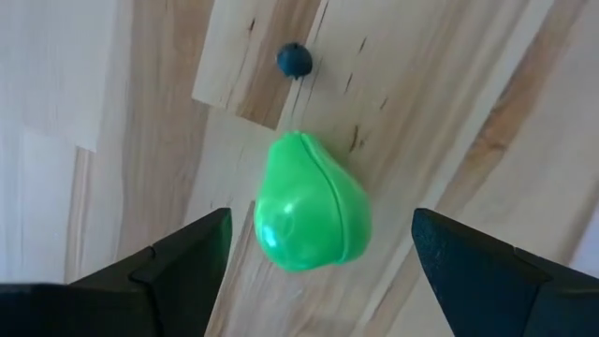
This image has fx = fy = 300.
How far left or right of the fingertips is the green pear?
Answer: 0.7 centimeters left
From the wrist cam's point of view, where is the tiny dark berry relative to the gripper's aim, horizontally and vertically?
A. 1.3 centimeters left, 5.5 centimeters down
B. 1.3 centimeters left, 5.5 centimeters up
Answer: B
How far above or below the gripper's pointing line is the green pear in the wrist camera image?
Answer: 0.4 centimeters up
